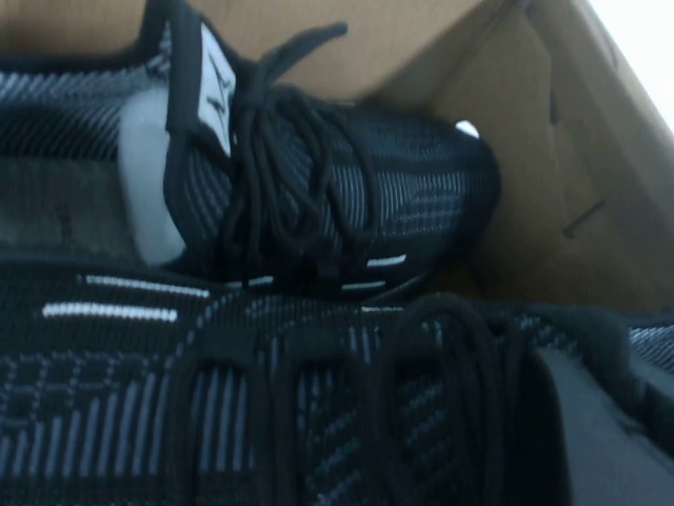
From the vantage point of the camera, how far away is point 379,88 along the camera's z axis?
306 millimetres

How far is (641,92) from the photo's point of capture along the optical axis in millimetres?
236

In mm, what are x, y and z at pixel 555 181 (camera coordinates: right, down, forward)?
(96, -34, 276)

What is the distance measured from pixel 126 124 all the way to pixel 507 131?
171mm

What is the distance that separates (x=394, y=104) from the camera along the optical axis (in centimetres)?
32.5

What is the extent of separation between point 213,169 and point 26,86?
0.07m

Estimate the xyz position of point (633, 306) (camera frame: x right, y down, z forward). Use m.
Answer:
(0.118, 0.018, 0.253)

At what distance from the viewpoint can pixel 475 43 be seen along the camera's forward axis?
0.30m

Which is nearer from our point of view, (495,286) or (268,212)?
(268,212)

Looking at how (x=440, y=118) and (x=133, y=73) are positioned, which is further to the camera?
(x=440, y=118)

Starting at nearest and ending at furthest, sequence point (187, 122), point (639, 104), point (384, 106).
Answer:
point (187, 122)
point (639, 104)
point (384, 106)

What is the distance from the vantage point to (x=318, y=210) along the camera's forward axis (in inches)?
8.29

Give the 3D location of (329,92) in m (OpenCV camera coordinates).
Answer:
(-0.002, -0.078, 0.293)

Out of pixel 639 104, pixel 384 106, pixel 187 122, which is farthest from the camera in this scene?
pixel 384 106

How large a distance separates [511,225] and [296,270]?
128 millimetres

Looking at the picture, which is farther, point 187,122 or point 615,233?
point 615,233

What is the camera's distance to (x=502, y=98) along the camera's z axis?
296 mm

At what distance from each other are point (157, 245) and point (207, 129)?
2.46 inches

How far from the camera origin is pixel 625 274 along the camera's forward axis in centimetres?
25.3

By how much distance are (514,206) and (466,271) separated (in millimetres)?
49

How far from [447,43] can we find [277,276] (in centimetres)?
14.7

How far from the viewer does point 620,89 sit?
241mm

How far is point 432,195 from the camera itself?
265mm
